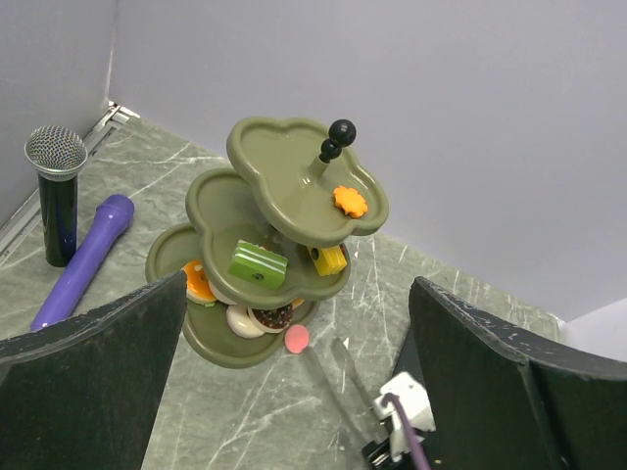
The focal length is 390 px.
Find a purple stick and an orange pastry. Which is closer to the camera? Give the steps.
Purple stick: at (114, 214), depth ~ 54.5 cm
Orange pastry: at (349, 200), depth ~ 43.8 cm
Comparison: 43.8 < 54.5
Answer: orange pastry
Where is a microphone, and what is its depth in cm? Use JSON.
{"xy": [55, 151], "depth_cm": 36.5}
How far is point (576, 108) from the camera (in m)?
0.593
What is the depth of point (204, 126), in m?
0.733
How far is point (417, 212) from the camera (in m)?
0.805
